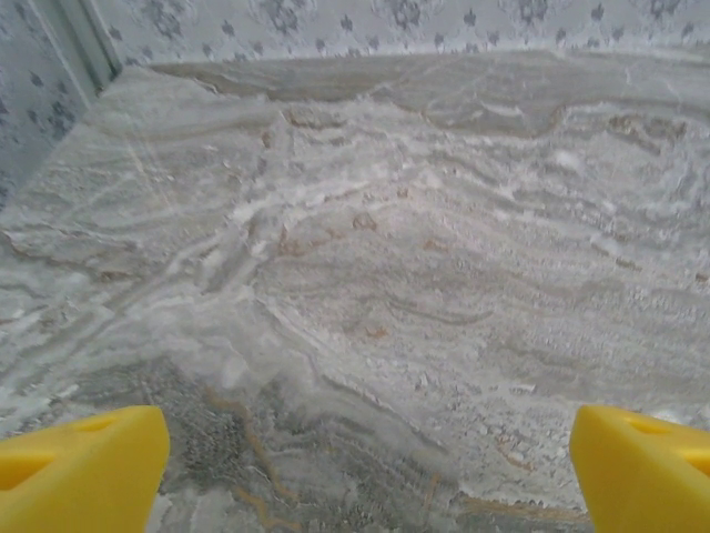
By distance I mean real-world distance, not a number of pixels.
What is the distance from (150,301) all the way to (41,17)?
338 mm

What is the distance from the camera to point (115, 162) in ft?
0.985

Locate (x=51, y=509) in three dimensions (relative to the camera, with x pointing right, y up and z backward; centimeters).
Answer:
(-4.3, -3.4, -6.1)

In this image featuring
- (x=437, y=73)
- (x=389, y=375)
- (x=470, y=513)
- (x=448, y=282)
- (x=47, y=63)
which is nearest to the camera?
(x=470, y=513)

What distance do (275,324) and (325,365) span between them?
0.033 m

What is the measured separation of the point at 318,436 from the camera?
168 mm

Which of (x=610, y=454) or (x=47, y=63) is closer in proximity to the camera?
(x=610, y=454)

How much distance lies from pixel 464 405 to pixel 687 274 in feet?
0.442

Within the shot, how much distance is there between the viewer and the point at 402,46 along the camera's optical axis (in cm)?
40.2

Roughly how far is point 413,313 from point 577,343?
0.072 metres

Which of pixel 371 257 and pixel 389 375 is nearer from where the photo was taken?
pixel 389 375

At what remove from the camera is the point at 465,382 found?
18.0 cm

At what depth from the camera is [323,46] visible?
41.0 cm

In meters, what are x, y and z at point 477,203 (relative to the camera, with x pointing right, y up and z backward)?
(0.072, 0.036, -0.252)

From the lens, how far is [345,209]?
0.255 m

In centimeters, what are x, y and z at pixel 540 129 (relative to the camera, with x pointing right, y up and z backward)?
(13.0, 9.5, -29.8)

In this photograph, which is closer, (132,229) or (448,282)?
(448,282)

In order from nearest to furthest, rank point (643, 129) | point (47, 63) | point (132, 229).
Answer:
point (132, 229) → point (643, 129) → point (47, 63)

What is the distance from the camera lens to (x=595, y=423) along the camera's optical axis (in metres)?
0.086

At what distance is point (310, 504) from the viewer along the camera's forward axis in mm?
152

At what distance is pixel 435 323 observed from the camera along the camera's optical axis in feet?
0.656

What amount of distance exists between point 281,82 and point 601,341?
1.009 ft

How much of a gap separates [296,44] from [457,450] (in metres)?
0.385
